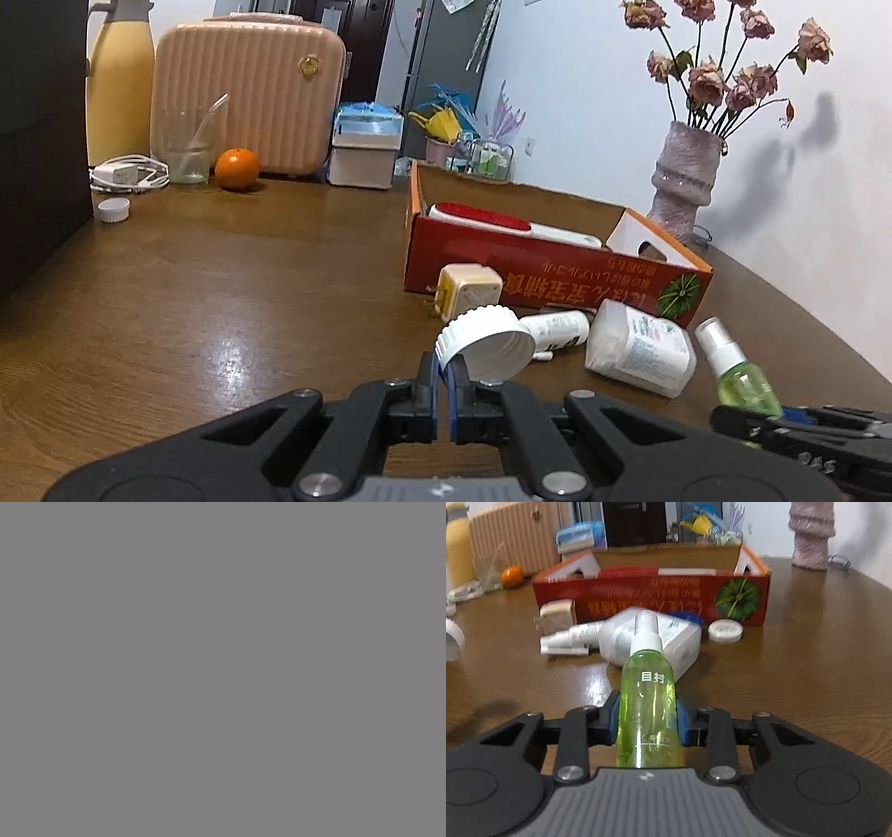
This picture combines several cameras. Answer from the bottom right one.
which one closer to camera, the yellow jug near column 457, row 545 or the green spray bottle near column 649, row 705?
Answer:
green spray bottle
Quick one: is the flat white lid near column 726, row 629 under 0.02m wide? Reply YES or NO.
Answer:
NO
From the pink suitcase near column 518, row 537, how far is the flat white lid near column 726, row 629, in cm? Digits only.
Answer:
60.6
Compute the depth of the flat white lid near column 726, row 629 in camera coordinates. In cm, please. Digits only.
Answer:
29.4
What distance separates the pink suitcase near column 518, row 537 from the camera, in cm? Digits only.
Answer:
60.9
